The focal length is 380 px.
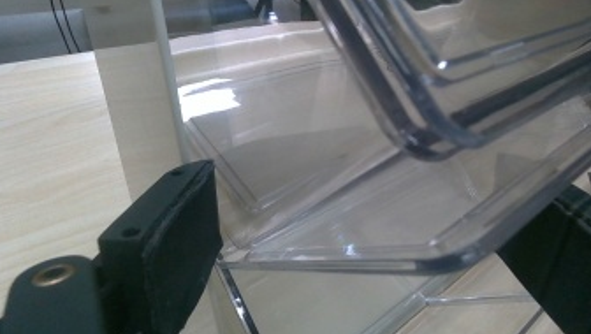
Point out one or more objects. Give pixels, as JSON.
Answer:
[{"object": "drawer", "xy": [435, 211]}]

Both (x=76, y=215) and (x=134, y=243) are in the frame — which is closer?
(x=134, y=243)

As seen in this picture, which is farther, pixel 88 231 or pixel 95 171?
pixel 95 171

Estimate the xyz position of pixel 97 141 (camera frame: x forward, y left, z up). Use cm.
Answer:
(31.8, 16.1, 2.1)

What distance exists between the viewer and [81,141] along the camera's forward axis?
0.32 metres

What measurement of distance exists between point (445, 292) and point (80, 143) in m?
0.30

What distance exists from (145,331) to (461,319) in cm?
23.1

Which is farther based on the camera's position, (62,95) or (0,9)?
(0,9)

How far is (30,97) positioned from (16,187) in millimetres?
112

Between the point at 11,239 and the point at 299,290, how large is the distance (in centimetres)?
18.3

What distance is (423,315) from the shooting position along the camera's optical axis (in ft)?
0.80

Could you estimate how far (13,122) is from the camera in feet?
1.06

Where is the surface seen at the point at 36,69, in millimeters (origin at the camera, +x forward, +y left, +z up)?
(379, 252, 95)

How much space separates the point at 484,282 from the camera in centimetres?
26.6

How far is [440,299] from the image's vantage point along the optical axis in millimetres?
251

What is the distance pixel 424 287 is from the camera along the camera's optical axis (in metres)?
0.26

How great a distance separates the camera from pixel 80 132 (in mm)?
324

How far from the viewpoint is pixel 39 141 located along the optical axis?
0.31 meters
